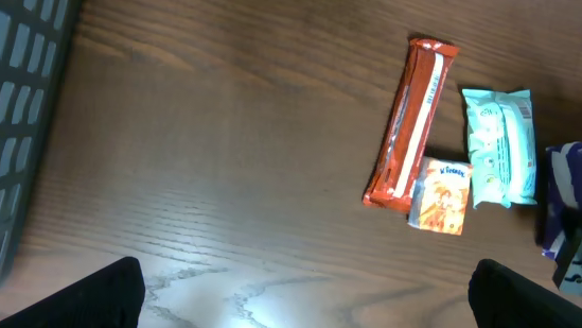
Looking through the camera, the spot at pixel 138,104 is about 32 cm away.
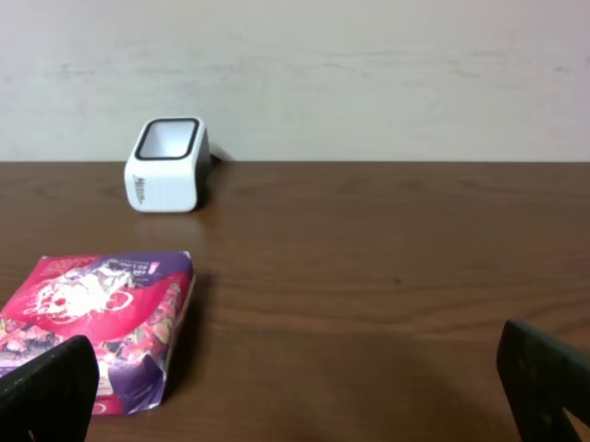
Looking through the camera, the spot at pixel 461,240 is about 42 cm away.
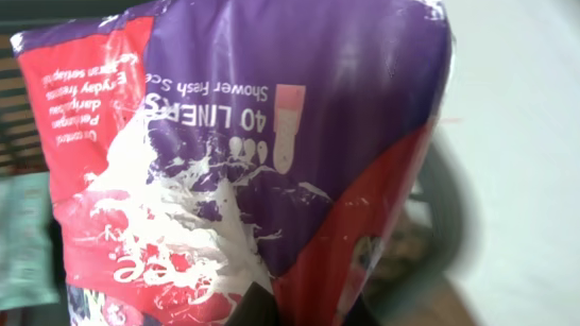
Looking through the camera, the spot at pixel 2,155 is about 33 cm away.
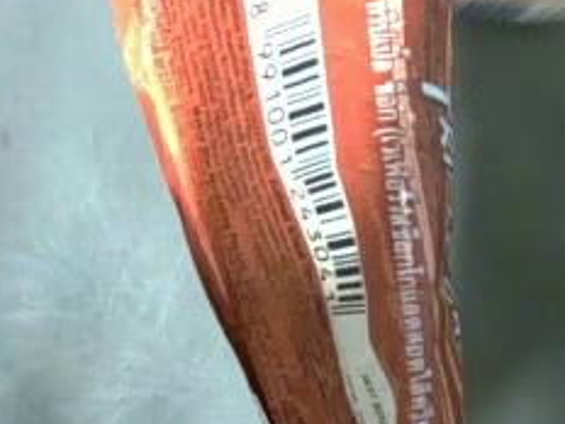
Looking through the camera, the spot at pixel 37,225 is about 20 cm away.
